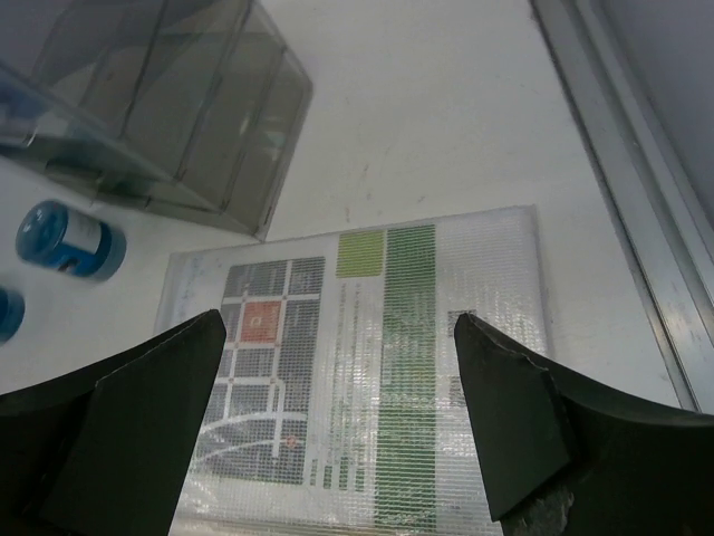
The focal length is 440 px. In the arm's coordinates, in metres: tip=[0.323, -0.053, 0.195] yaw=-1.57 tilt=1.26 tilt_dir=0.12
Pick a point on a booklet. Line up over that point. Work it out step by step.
Booklet: at (368, 381)
Where the gripper would land: (437, 378)
Offset right in the image ≈ -0.049 m
Offset up in the image ≈ 0.000 m
Image right, in the arm's axes = (cos(yaw), sin(yaw)) = (cos(-1.57), sin(-1.57)) = (0.001, -1.000)
Image up, in the arm's axes = (-sin(yaw), cos(yaw)) = (1.000, 0.001)
Move = offset right × image right + offset up × image up = -0.049 × (0.001, -1.000) + 0.000 × (1.000, 0.001) = (0.000, 0.049) m
New position = tip + move = (0.323, -0.053) + (0.000, 0.049) = (0.323, -0.004) m
Length of the move = √(0.000² + 0.049²) = 0.049 m
Lined up before the move (within 0.02 m)? 0.049 ≥ 0.02, so no
